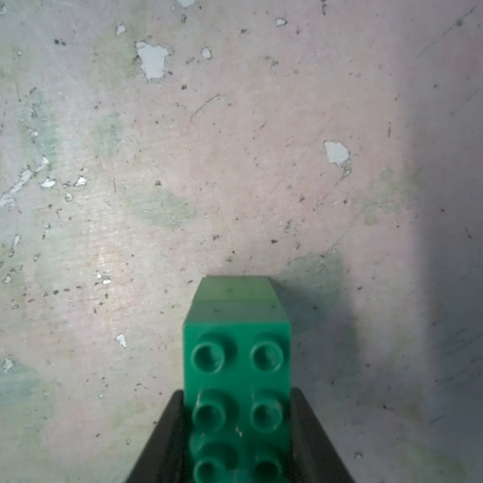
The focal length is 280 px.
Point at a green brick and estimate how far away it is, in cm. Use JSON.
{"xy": [235, 324], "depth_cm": 8.0}
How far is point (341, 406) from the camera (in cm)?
14.6
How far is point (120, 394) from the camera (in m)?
0.149
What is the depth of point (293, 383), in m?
0.145
